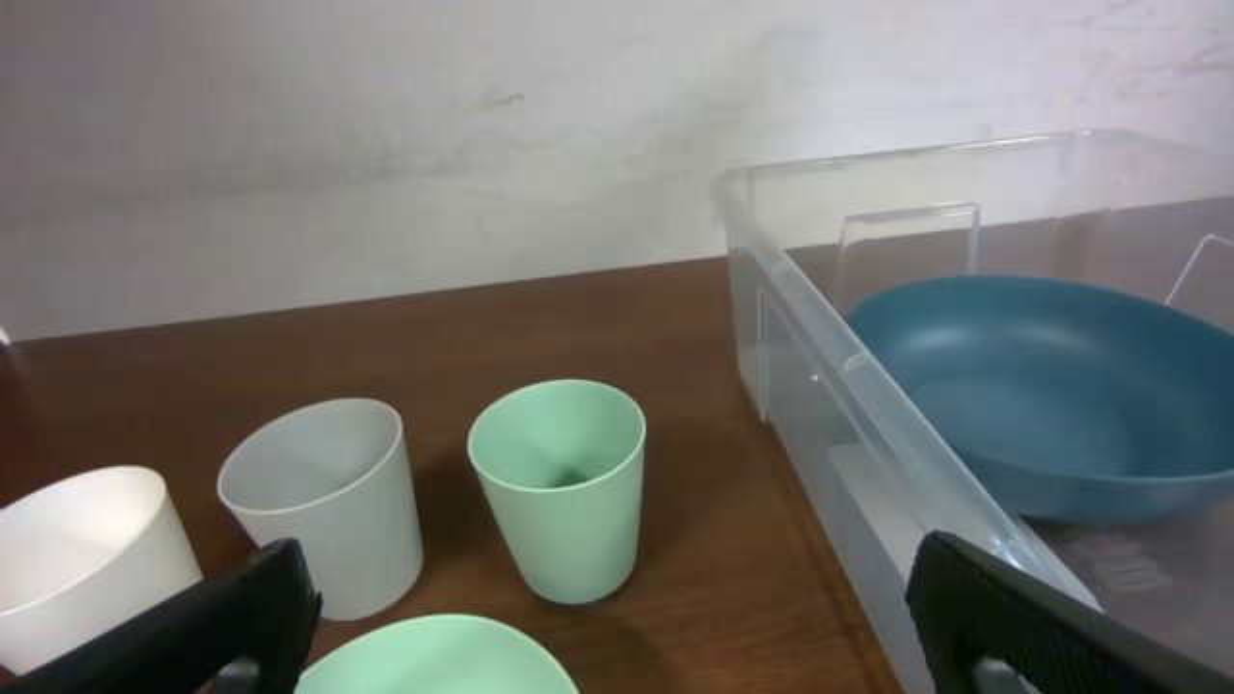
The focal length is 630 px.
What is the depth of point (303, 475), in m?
0.306
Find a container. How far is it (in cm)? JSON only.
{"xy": [1094, 205], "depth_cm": 41.4}
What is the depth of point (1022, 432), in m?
0.359
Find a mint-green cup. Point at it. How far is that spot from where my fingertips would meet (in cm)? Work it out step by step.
Where the fingertips would meet: at (613, 570), depth ≈ 9.5 cm
Mint-green cup: at (560, 434), depth ≈ 31.5 cm
Forward = object depth - fingertip depth = 31.5 - 9.5 = 22.0 cm
Right of the fingertips ≈ -2.9 cm
Down from the fingertips ≈ 0.9 cm
Total distance = √(forward² + right² + down²) = √(22.0² + (-2.9)² + 0.9²) = 22.2 cm
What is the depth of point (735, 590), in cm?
29.1
